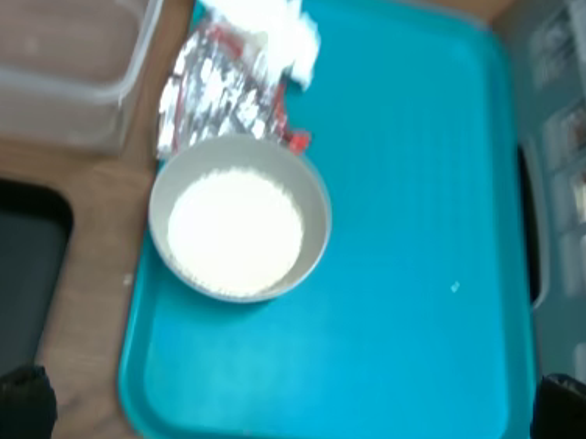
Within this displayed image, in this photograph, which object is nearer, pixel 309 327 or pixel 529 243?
pixel 309 327

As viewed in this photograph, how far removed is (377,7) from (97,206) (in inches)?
12.75

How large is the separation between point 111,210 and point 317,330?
0.17 m

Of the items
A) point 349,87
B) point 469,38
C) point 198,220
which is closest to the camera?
point 198,220

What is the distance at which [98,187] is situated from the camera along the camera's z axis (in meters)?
0.37

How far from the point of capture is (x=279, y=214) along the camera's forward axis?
1.249 feet

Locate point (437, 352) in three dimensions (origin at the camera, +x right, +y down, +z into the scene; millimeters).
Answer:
(111, 102, 389)

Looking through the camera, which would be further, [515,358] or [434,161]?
[434,161]

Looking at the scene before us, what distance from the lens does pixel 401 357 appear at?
38.0cm

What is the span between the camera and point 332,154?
42.7 cm

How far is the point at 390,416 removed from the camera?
1.192ft

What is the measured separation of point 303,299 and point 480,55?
320 millimetres

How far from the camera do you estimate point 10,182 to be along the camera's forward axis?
13.16 inches

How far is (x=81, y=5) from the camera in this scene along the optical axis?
0.42 meters

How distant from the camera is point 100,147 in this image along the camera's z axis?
37.2 cm

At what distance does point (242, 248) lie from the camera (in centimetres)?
36.6

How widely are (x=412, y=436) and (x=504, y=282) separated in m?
0.15

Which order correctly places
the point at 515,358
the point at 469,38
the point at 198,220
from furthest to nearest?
the point at 469,38, the point at 515,358, the point at 198,220

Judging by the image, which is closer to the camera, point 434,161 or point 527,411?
point 527,411

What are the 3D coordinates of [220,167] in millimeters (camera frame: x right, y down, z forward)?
(-54, -39, 377)

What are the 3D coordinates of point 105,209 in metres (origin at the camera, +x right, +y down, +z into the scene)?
(-0.136, -0.007, 0.366)

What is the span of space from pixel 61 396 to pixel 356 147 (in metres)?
0.29

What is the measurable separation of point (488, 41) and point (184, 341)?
1.348 ft
